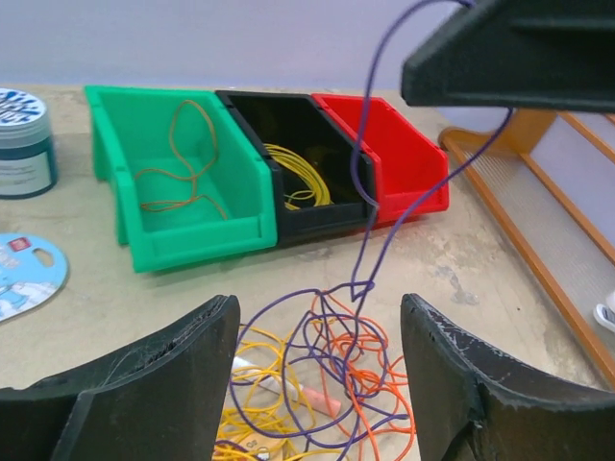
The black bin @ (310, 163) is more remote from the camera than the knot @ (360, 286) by 11.2 cm.
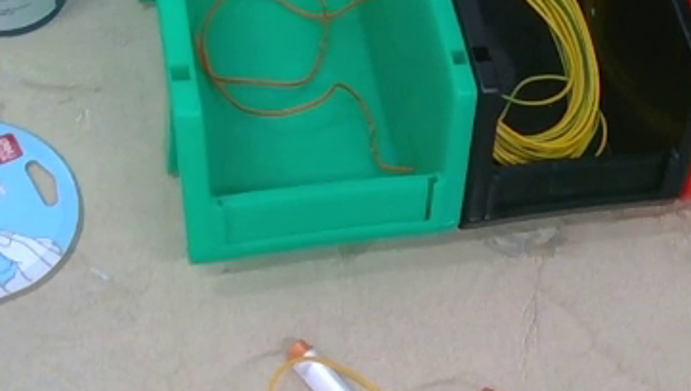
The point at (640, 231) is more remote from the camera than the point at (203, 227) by 9.6 cm.
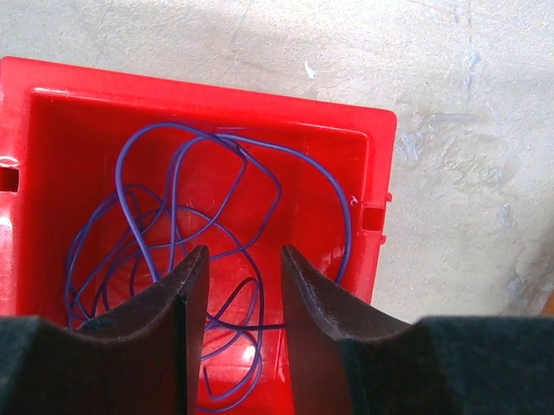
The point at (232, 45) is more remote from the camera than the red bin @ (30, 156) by 8.3 cm.
